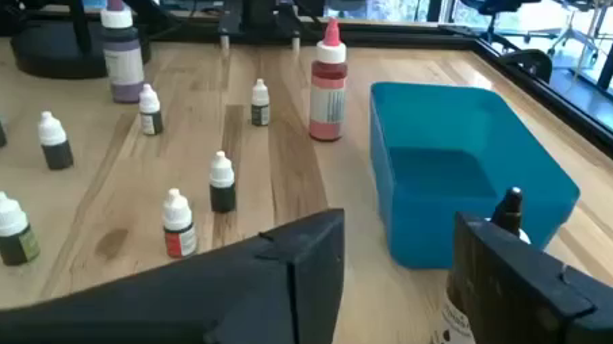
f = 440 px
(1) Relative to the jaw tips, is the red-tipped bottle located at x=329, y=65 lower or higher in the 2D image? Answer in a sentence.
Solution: In the 2D image, the red-tipped bottle located at x=329, y=65 appears higher than the jaw tips.
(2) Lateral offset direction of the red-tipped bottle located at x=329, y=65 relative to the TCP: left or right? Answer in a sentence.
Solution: Pretty sure it's left.
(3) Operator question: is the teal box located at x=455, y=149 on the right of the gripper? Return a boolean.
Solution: true
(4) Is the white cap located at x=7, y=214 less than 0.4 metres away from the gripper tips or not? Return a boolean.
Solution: true
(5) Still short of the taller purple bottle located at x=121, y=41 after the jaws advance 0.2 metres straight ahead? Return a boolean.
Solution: true
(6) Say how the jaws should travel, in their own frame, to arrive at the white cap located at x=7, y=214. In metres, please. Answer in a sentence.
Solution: Shift 0.222 metres left, 0.069 metres down and 0.133 metres forward.
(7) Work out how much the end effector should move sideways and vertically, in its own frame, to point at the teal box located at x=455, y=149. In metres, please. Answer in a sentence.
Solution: Aligning the claw with the teal box located at x=455, y=149 in the end effector's frame takes 0.086 metres right and 0.102 metres down.
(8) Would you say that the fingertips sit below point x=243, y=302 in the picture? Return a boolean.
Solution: False.
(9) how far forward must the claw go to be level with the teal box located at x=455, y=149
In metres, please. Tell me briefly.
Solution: 0.338 metres along the approach axis.
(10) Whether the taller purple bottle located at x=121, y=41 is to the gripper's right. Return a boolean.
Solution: false
